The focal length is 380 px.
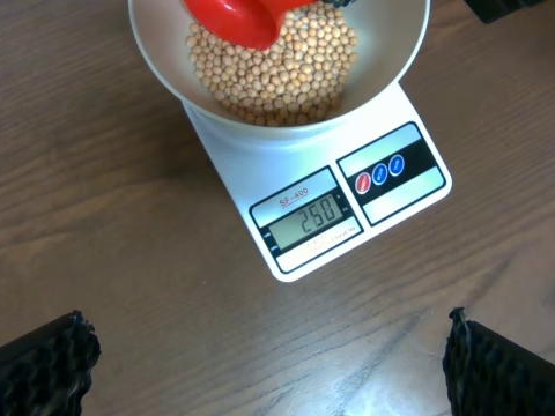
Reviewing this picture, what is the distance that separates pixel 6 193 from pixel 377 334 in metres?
0.305

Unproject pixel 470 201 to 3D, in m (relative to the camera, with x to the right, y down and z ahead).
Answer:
(0.149, -0.005, 0.291)

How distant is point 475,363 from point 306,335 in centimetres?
19.9

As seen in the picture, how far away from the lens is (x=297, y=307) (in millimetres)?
278

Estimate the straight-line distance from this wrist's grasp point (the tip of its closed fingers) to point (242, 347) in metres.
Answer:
0.193

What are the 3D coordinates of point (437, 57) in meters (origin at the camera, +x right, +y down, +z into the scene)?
(0.133, -0.125, 0.311)

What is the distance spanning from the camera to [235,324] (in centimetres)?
27.6

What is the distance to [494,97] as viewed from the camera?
12.02 inches

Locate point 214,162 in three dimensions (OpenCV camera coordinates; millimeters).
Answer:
(-46, -33, 273)

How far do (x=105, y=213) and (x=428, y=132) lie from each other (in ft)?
0.859

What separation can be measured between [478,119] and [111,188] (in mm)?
297

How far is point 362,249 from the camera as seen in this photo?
0.936 ft

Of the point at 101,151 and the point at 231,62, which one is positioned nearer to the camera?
the point at 231,62

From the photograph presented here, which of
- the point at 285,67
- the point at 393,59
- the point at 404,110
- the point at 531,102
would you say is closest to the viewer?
the point at 393,59

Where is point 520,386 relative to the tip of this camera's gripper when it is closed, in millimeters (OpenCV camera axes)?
(49, 1, -23)

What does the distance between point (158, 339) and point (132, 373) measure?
31mm

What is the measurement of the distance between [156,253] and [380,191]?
17.4cm

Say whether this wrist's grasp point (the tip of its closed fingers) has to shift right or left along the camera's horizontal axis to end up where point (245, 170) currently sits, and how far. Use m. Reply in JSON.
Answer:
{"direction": "left", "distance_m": 0.021}

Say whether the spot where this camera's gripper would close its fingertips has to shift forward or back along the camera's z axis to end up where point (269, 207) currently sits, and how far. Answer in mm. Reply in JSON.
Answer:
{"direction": "forward", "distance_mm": 175}

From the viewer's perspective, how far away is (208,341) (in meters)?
0.274

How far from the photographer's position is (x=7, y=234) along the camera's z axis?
0.938ft

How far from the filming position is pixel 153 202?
0.290 metres

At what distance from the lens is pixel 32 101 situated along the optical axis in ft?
0.994

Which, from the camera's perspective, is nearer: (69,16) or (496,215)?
(496,215)

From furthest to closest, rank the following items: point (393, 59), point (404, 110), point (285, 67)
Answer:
point (404, 110)
point (285, 67)
point (393, 59)

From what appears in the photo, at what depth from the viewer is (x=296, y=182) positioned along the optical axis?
10.73 inches

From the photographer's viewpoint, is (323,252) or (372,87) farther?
(323,252)
